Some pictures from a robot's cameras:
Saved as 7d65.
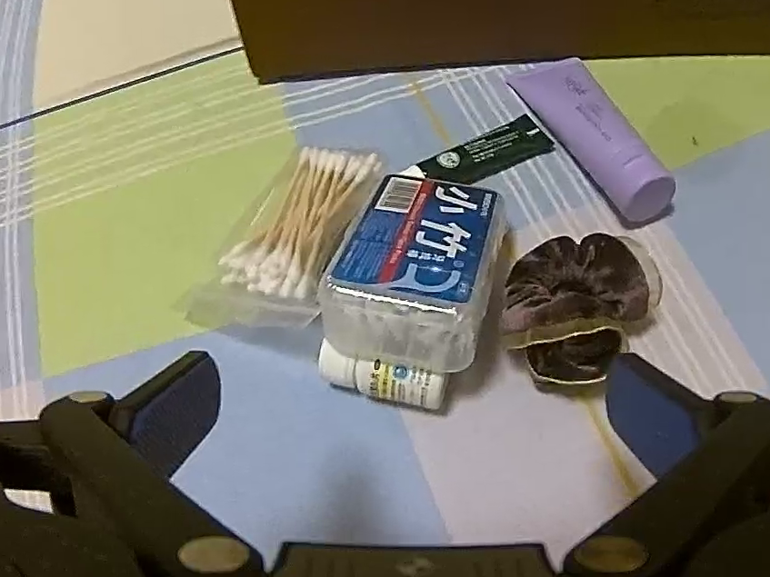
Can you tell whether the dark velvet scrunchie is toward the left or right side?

Right

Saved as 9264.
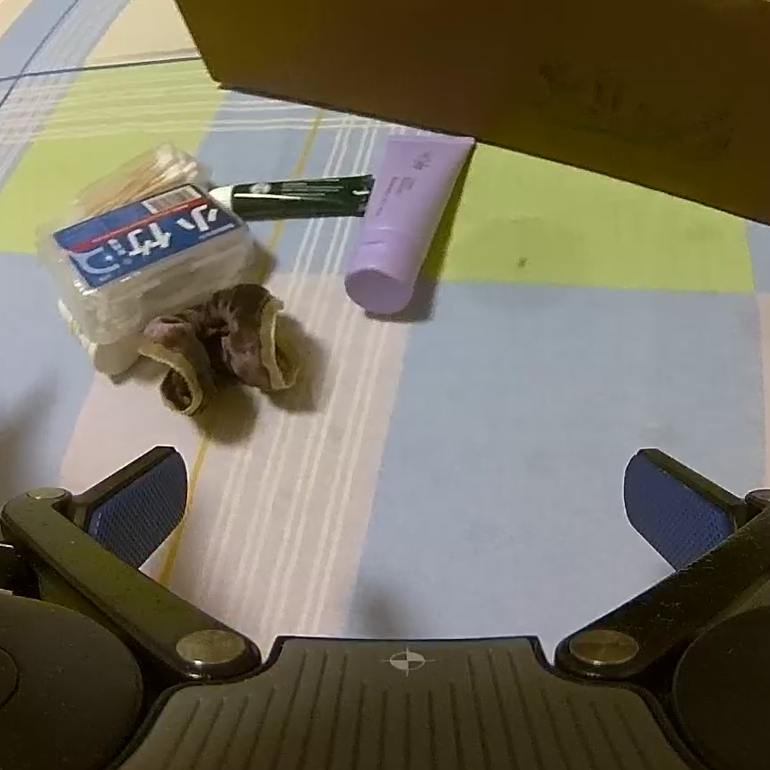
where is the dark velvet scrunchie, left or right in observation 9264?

Left

